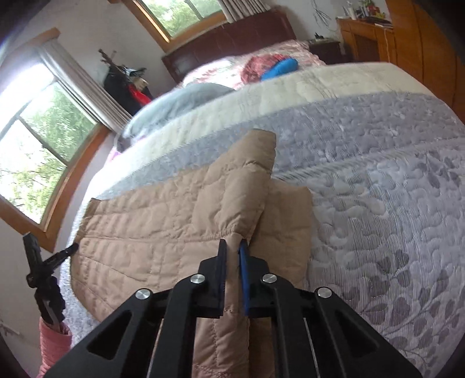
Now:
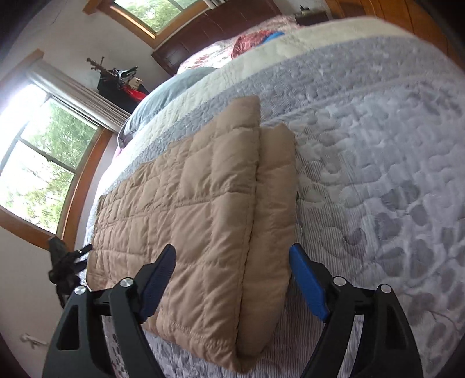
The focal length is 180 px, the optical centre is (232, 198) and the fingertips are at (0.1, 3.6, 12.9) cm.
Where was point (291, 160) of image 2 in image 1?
[309, 224]
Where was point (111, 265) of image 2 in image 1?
[103, 280]
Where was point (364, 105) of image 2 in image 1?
[376, 173]
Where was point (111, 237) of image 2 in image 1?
[107, 252]
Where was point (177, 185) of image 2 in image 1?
[189, 219]
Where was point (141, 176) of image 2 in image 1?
[149, 198]
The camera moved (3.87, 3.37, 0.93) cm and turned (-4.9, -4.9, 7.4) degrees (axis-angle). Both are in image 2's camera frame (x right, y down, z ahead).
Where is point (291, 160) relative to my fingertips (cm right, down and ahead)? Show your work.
In image 1: (309, 224)
Lens distortion: too large to triangulate
Depth by eye: about 13.7 cm
Right of the camera: about 4.7 cm
Down from the camera: about -3.1 cm
Offset = (right, down, depth) - fingertips = (4.7, -3.1, 13.7) - (0.1, 3.6, 12.9) = (4.6, -6.7, 0.8) cm
Is that point where the fingertips would close? no
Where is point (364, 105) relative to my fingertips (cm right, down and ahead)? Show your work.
In image 1: (376, 173)
Lens distortion: too large to triangulate
Depth by eye: about 13.5 cm
Right of the camera: about 14.1 cm
Down from the camera: about -10.0 cm
Offset = (right, down, depth) - fingertips = (14.1, -10.0, 13.5) - (0.1, 3.6, 12.9) = (14.0, -13.6, 0.6) cm
Is that point where the fingertips would close? no
